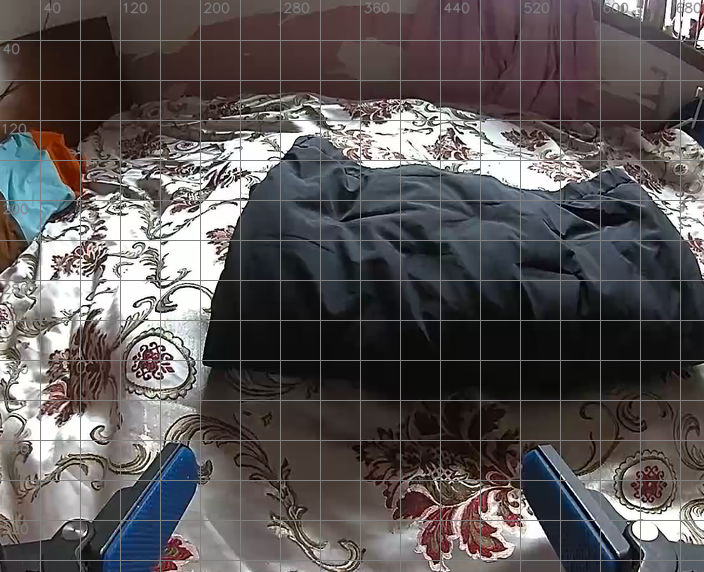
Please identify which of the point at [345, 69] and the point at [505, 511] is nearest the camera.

point at [505, 511]

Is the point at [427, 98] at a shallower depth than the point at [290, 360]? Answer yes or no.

no

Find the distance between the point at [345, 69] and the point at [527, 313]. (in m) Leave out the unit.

1.190

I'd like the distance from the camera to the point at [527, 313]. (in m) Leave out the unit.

0.281

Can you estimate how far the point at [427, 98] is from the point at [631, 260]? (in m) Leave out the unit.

1.067

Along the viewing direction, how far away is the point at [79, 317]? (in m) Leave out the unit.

0.444

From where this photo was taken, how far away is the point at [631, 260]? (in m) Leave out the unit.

0.316

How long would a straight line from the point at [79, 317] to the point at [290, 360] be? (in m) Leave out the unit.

0.371

